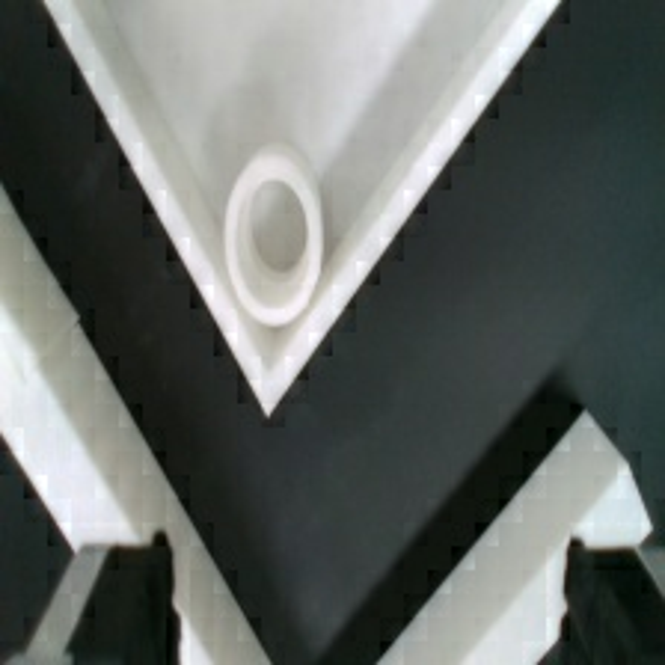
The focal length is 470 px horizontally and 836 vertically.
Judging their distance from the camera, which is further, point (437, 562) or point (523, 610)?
point (437, 562)

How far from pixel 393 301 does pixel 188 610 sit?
105 millimetres

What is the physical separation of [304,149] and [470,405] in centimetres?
9.2

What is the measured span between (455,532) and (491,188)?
0.086 meters

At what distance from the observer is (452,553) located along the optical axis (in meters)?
0.211

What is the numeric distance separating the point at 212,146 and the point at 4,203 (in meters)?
0.078

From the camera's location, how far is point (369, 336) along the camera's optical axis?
0.634 feet

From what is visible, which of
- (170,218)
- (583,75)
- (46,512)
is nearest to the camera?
(170,218)

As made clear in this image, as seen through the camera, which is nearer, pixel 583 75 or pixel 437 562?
pixel 583 75

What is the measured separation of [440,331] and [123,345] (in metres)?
0.129

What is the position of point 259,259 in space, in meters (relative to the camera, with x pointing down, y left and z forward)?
(-0.015, 0.031, 0.186)

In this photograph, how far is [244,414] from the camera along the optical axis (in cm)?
19.7

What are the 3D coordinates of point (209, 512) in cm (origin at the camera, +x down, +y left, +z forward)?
(4.5, 5.5, 20.3)

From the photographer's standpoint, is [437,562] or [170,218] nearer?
[170,218]

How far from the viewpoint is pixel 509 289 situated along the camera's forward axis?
7.56 inches

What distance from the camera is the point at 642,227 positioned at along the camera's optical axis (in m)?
0.191

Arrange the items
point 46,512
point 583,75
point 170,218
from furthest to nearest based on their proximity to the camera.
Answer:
point 46,512
point 583,75
point 170,218

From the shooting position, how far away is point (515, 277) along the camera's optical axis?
19.1 cm

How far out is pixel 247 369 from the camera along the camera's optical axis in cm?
16.6

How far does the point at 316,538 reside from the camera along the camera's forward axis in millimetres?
207

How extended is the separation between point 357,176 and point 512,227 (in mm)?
63

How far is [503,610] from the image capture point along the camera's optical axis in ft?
0.599

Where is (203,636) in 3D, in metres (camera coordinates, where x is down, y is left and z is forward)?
(0.067, 0.052, 0.182)
